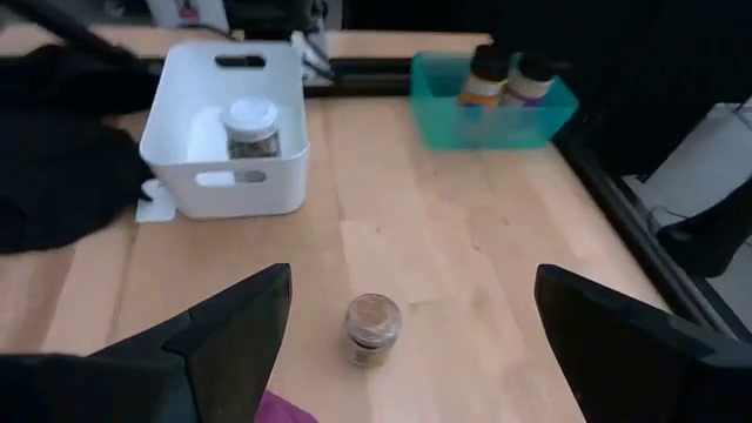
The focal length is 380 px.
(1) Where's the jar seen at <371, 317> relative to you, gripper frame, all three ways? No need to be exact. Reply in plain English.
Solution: 2 cm left, 10 cm down and 12 cm forward to get there.
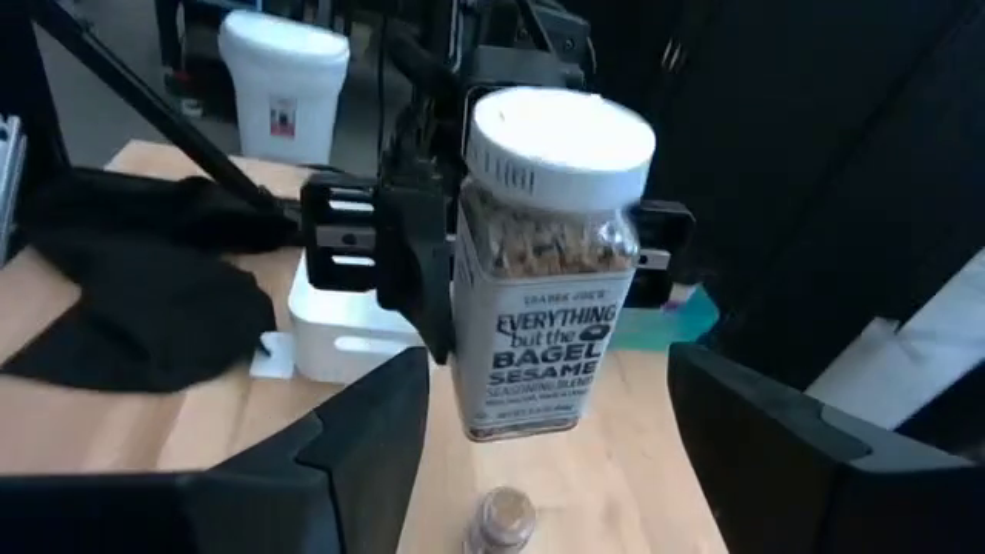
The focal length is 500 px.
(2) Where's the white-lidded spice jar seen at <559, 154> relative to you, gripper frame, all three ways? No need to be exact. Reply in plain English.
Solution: 0 cm right, 4 cm up and 2 cm forward to get there.
